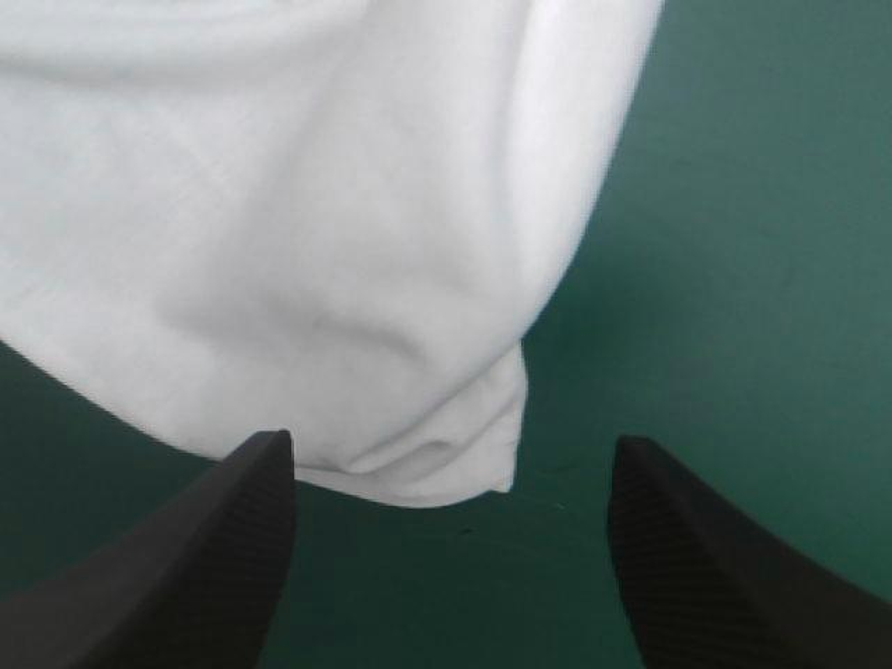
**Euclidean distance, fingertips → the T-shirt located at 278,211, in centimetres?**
8.1

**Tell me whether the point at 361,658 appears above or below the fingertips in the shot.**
below

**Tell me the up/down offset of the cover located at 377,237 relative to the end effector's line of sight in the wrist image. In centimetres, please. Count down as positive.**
-3.0

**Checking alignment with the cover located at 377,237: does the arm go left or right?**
left

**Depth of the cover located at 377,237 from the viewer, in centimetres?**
16.3

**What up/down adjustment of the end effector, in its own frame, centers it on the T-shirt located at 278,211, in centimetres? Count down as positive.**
-3.5

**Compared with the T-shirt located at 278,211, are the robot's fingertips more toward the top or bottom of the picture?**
bottom

